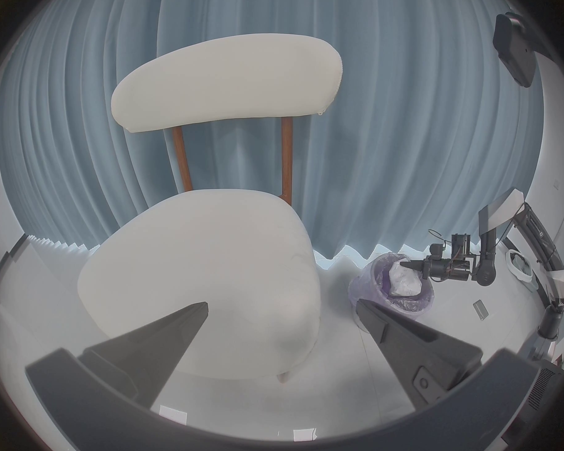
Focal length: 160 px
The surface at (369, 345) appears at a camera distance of 48.6 centimetres.
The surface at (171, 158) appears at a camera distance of 39.1 centimetres.
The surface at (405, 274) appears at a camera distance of 41.2 centimetres.
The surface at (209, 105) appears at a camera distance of 27.9 centimetres.
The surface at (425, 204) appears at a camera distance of 57.7 centimetres.
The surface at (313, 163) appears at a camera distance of 50.4 centimetres.
